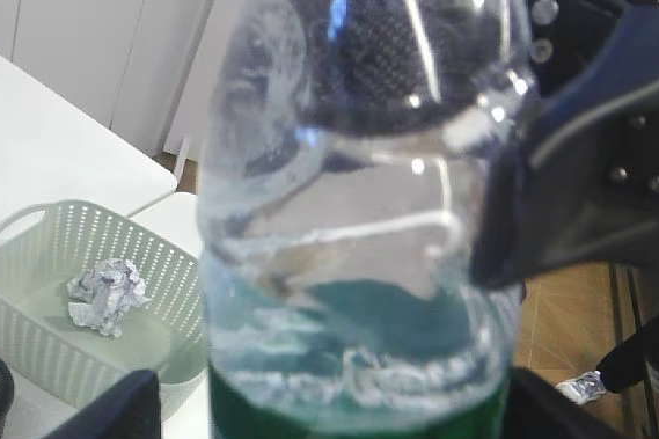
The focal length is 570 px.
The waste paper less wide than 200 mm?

yes

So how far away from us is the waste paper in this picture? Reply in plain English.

534 mm from the camera.

